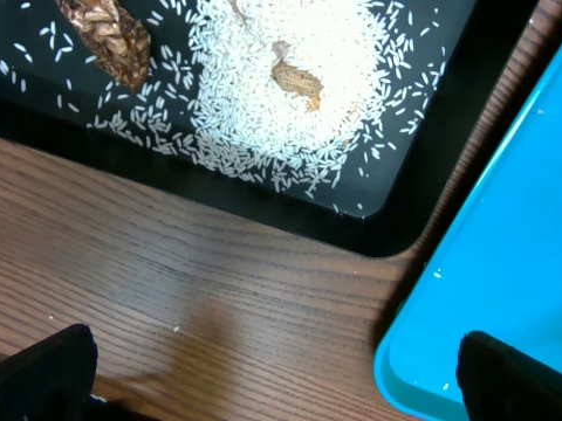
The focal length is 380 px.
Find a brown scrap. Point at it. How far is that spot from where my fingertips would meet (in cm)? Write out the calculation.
Where the fingertips would meet: pixel (275, 346), depth ≈ 9.5 cm
Brown scrap: pixel (111, 33), depth ≈ 18.1 cm
Ahead = object depth - fingertip depth = 18.1 - 9.5 = 8.6 cm
Right of the fingertips ≈ -7.9 cm
Down from the fingertips ≈ -11.9 cm
Straight-line distance = √(ahead² + right² + down²) = √(8.6² + (-7.9)² + (-11.9)²) = 16.7 cm
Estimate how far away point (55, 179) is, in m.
0.23
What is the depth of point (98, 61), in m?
0.19
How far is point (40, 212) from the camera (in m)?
0.24
